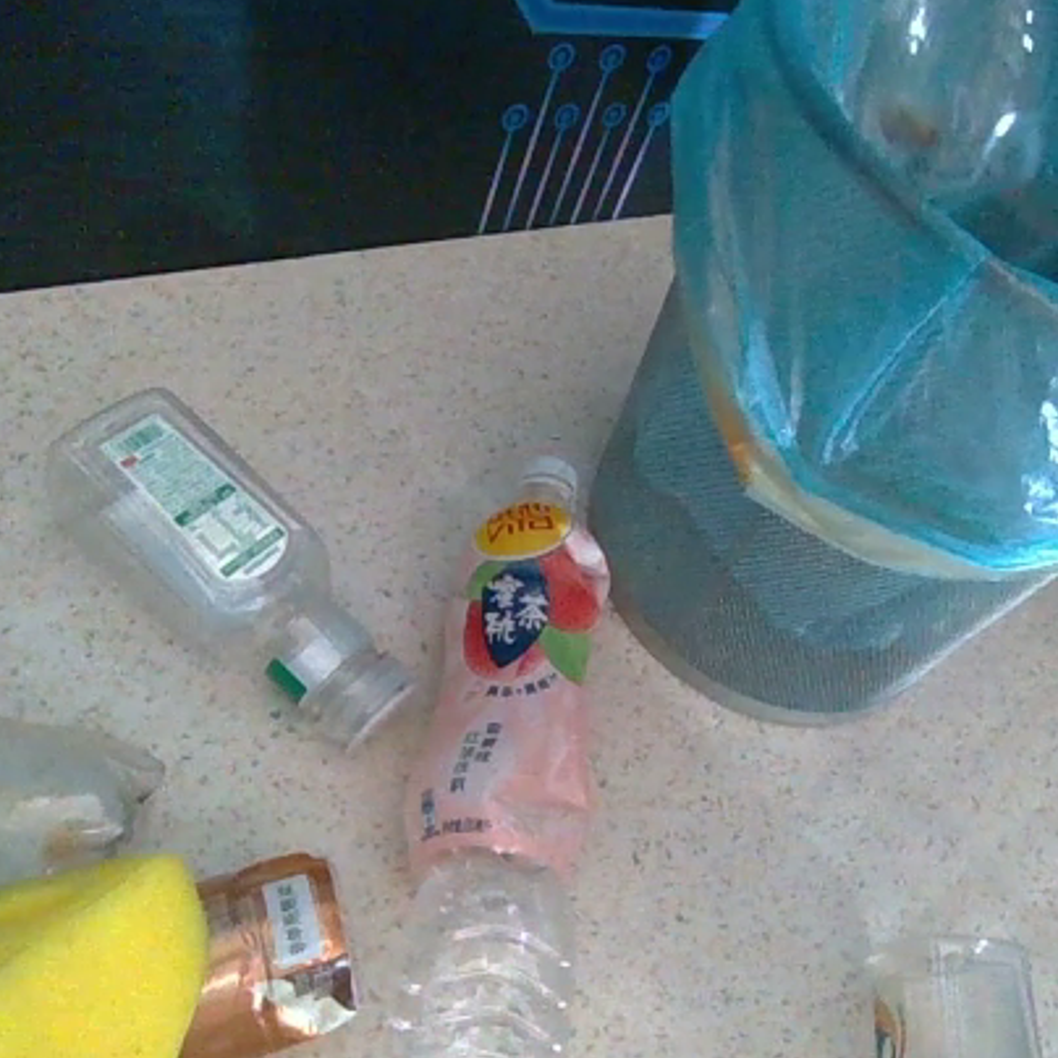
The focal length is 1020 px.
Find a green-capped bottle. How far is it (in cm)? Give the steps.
Location: (216, 546)
Edge pixels: (84, 423), (382, 721)
Span in pixels = √((382 − 84)² + (721 − 423)²) = 421 px
Physical span ≈ 16.1 cm
Depth = focal length × physical span ÷ span in pixels = 1020 × 16.1 ÷ 421 = 39.0 cm
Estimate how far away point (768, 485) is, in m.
0.36
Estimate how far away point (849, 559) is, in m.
0.41
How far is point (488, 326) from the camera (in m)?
0.60
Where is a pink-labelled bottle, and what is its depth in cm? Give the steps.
Location: (517, 700)
Edge pixels: (406, 809), (583, 824)
Span in pixels = √((583 − 406)² + (824 − 809)²) = 178 px
Physical span ≈ 6.6 cm
Depth = focal length × physical span ÷ span in pixels = 1020 × 6.6 ÷ 178 = 37.8 cm
